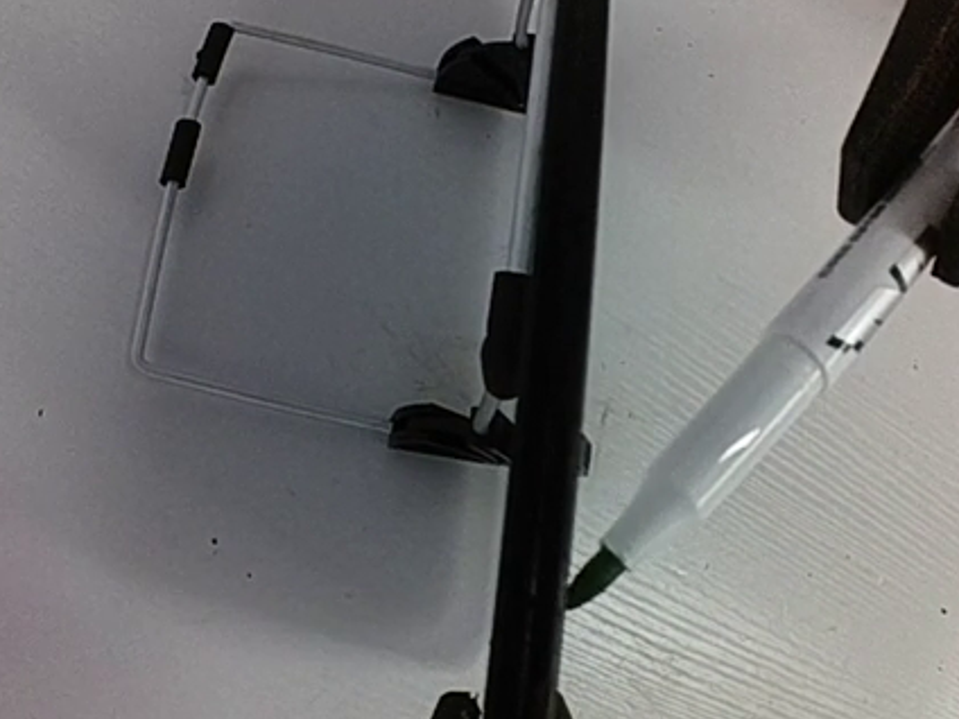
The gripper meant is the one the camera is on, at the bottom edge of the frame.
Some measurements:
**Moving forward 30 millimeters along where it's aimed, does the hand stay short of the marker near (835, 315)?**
No.

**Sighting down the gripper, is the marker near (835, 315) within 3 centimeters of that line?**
No.

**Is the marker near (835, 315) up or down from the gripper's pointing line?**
Up.

